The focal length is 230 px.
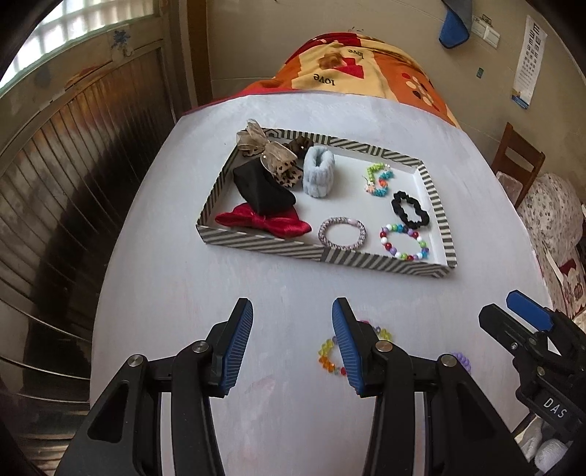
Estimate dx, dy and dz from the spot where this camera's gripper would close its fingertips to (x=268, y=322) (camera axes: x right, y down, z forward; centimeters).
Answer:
(-2.5, 4.5, 9.4)

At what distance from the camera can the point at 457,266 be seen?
10.99 inches

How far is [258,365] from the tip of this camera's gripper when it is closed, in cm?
11.4

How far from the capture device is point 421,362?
0.226 feet

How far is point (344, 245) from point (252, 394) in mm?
204

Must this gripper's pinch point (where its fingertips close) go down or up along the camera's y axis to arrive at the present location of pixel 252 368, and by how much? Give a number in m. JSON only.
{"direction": "down", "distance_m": 0.087}

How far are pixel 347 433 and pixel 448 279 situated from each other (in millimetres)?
242

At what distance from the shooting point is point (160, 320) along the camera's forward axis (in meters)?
0.210

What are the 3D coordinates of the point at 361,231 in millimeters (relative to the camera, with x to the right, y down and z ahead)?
(88, -18, 284)

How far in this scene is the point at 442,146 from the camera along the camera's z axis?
1.383ft

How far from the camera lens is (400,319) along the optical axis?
0.234 meters

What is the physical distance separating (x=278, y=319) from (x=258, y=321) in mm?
22

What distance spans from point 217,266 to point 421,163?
385 millimetres

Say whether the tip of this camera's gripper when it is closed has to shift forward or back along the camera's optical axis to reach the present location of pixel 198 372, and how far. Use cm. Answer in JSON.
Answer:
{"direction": "back", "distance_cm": 6.8}

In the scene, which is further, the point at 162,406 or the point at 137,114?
the point at 137,114

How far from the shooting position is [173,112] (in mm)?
517

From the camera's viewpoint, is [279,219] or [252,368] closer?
[252,368]

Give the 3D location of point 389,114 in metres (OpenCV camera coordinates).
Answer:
(0.214, -0.293, 0.408)

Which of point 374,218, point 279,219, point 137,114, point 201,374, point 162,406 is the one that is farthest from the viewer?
point 137,114

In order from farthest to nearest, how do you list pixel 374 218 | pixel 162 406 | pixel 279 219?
pixel 374 218
pixel 279 219
pixel 162 406

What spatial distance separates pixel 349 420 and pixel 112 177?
54.9 cm

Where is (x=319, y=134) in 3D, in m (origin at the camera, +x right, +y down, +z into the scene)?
(0.046, -0.192, 0.352)

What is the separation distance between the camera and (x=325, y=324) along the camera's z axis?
0.745ft

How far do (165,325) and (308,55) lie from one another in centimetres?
71.2

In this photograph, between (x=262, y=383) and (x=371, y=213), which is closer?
(x=262, y=383)

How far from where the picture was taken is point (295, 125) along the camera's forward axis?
389mm

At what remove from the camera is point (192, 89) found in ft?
1.821
